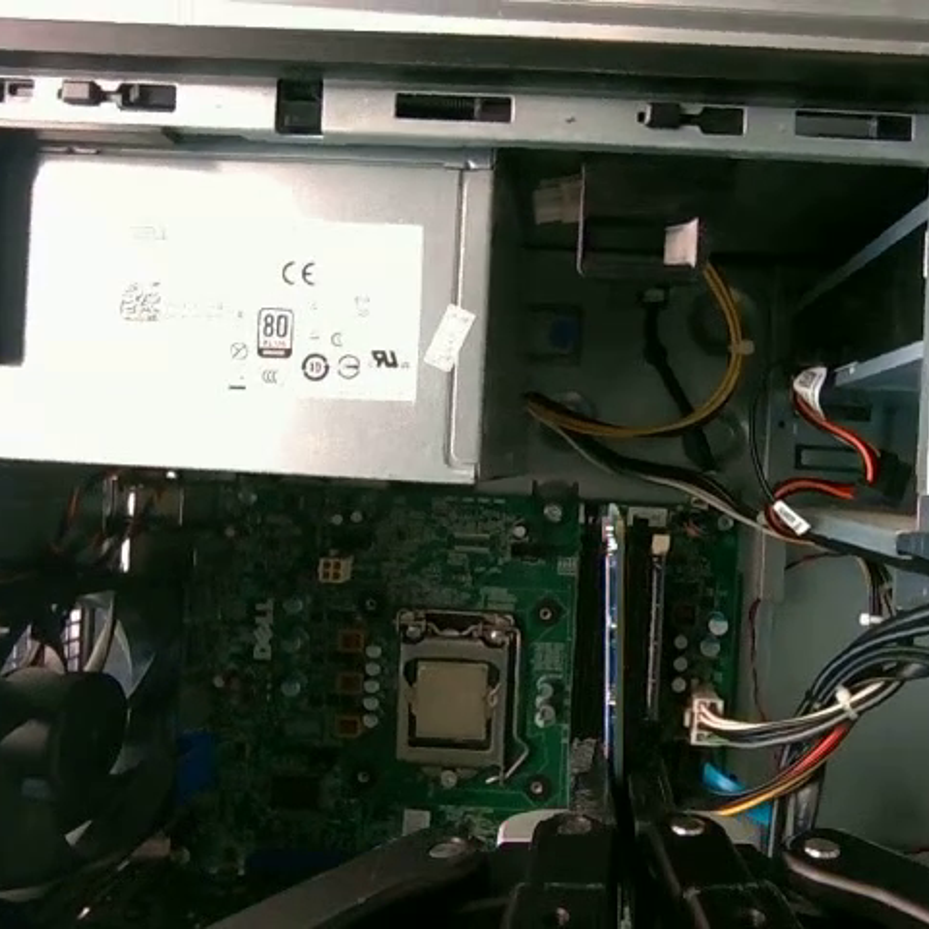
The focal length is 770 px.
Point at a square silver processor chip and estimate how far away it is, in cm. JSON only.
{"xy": [451, 711], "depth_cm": 32.3}
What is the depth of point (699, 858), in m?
0.104
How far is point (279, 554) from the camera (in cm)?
33.0
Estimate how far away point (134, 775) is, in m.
0.266
